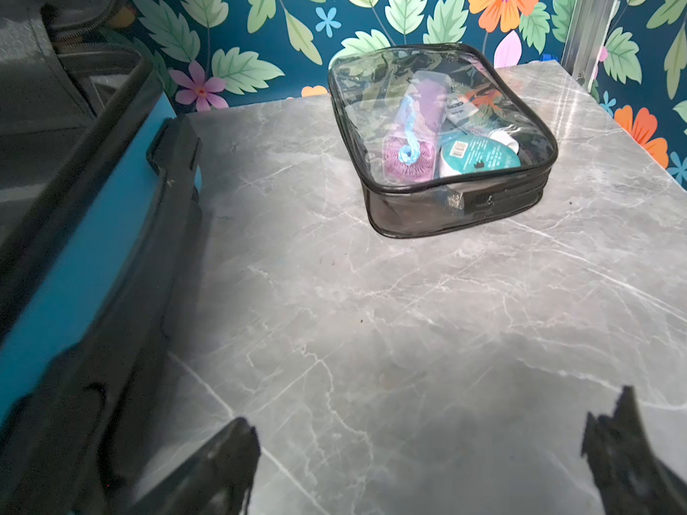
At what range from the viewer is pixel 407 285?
0.719ft

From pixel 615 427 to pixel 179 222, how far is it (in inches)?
8.39

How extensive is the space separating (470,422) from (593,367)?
74 millimetres

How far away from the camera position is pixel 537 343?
6.87 inches

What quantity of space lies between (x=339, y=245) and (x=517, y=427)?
0.16 meters

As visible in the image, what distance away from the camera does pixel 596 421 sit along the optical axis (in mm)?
80

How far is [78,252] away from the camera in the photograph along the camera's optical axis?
0.17 meters

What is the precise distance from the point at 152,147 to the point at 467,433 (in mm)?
230

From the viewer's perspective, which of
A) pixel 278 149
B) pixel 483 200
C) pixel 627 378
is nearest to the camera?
pixel 627 378

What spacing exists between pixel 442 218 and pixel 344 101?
4.58 inches

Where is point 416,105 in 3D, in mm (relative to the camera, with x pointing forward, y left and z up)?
(248, -57, 110)

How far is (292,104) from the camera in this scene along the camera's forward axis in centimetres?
40.0

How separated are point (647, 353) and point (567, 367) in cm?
4.6

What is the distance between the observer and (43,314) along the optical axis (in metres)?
0.15

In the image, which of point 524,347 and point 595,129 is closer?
point 524,347

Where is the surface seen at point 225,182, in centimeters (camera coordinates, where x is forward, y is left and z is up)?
(32.8, 9.9, 6.4)

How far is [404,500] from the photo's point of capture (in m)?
0.15

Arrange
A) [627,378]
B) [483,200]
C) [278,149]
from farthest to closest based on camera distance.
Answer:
[278,149]
[483,200]
[627,378]

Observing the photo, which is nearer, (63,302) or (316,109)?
(63,302)

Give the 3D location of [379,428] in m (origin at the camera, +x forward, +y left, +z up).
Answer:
(0.172, -0.020, -0.080)

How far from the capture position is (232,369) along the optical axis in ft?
0.70

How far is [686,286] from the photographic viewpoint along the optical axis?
169mm

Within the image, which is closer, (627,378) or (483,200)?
(627,378)
